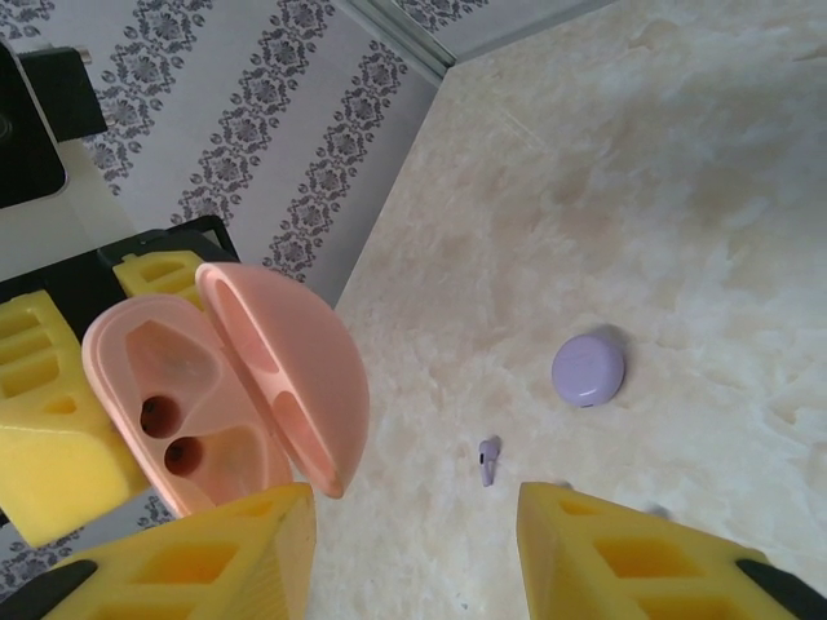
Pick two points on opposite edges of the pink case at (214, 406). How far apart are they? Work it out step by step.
Real span ≈ 4.2 cm
Endpoints: (130, 446), (353, 342)
Apparent span = √((353 − 130)² + (446 − 342)²) = 246 px
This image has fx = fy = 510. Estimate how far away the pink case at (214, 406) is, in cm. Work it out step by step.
Distance = focal length × real span / apparent span = 510 × 4.2 / 246 = 8.7 cm
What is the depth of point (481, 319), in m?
0.46
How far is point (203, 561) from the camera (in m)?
0.07
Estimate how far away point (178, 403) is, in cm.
9.1
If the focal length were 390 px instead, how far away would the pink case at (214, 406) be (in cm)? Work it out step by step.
Distance = focal length × real span / apparent span = 390 × 4.2 / 246 = 6.7 cm
